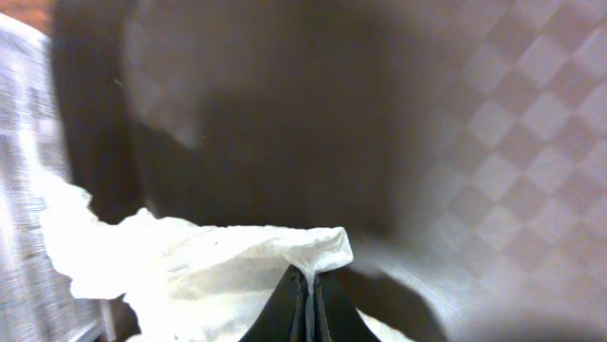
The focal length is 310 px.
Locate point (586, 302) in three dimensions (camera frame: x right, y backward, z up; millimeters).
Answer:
(97, -106, -45)

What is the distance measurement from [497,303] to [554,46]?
8.9cm

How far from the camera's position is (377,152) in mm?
105

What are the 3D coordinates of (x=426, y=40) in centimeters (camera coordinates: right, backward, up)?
(4.0, -10.1, 4.3)

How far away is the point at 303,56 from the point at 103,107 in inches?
2.67

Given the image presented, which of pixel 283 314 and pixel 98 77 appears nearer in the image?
pixel 283 314

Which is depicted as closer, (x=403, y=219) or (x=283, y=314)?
(x=283, y=314)

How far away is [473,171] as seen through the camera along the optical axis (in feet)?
0.340

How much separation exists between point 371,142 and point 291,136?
27mm

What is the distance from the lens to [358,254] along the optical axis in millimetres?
108

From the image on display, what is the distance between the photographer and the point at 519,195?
0.104 m

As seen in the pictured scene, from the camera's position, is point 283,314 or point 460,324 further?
point 460,324

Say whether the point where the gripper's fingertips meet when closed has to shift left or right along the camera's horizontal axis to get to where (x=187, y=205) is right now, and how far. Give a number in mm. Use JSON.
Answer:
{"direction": "left", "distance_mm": 41}

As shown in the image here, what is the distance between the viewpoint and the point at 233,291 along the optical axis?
0.089m

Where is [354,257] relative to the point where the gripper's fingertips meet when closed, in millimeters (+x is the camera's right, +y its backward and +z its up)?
(18, -13, 3)

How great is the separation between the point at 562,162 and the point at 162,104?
0.137 meters

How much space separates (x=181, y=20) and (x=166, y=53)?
0.040ft

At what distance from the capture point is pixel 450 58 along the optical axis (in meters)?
0.101

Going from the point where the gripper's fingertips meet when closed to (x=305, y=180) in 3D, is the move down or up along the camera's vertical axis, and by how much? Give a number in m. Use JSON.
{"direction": "up", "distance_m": 0.030}

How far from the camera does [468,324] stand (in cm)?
10.8

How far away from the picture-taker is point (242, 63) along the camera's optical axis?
0.342 ft

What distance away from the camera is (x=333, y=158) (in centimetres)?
10.6

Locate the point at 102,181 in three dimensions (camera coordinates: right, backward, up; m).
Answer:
(-0.069, -0.104, -0.004)

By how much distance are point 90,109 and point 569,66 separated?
0.513 ft

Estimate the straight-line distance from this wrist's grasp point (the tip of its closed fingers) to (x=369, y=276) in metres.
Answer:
0.027
